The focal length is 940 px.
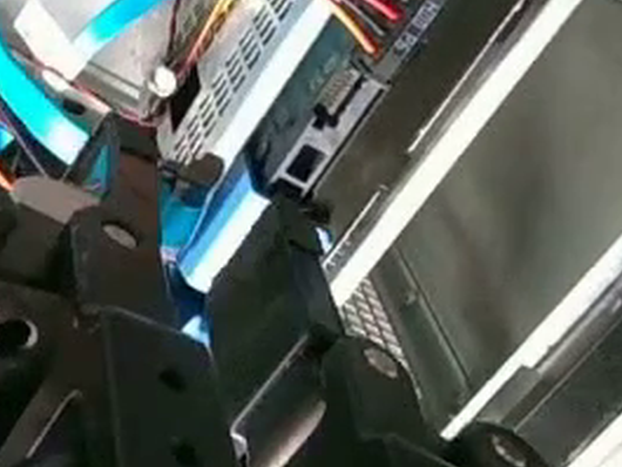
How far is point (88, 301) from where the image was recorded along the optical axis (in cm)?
10.0

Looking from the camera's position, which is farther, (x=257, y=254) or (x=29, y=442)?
(x=257, y=254)

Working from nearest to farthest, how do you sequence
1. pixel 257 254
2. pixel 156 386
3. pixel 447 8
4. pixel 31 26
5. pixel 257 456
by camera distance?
pixel 156 386 < pixel 257 456 < pixel 257 254 < pixel 447 8 < pixel 31 26

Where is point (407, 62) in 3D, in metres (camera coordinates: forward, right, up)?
(0.195, 0.018, 0.034)

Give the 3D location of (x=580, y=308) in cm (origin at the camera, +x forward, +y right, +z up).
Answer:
(21.3, 5.7, -1.6)

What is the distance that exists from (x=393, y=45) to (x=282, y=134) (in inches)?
1.22

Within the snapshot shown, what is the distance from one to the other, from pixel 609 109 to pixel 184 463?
0.21 meters

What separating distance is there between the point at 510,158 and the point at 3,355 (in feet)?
0.73

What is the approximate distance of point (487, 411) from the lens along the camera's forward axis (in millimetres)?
222

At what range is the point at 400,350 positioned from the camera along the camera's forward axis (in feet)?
0.97

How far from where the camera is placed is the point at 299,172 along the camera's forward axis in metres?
0.20

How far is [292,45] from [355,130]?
0.02 meters

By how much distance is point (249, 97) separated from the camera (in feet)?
0.66

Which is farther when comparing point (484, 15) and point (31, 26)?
point (31, 26)

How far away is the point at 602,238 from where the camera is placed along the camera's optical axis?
0.25 meters

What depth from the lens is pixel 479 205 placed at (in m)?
0.30

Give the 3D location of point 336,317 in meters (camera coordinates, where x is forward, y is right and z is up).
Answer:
(0.131, 0.003, -0.012)

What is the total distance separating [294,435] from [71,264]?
0.123 ft

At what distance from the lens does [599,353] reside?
21.2cm

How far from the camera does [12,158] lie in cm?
29.3

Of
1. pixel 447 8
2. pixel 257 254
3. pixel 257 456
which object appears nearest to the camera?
pixel 257 456

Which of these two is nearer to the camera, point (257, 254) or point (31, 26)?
point (257, 254)

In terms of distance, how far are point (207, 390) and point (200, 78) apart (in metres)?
0.18
